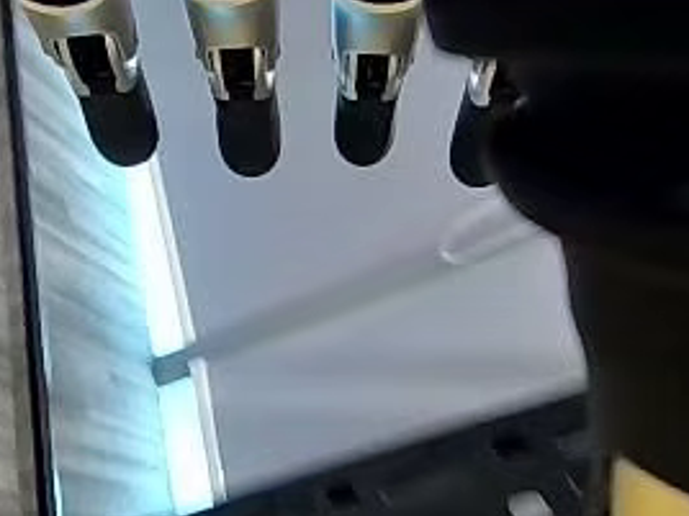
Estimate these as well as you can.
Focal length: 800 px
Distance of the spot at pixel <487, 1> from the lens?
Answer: 0.06 metres
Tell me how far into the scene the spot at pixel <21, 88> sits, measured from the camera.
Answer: 1.33 metres
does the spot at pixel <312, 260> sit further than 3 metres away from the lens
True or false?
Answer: False
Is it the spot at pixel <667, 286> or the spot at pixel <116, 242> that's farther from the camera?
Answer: The spot at pixel <116, 242>
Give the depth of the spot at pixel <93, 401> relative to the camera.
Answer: 1.18 metres
